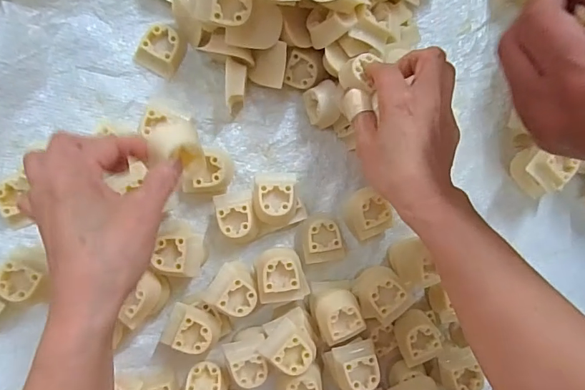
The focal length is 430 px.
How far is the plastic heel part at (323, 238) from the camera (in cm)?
41.4
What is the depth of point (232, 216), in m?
0.38
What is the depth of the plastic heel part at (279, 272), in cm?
37.0
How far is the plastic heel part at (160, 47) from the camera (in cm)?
39.3
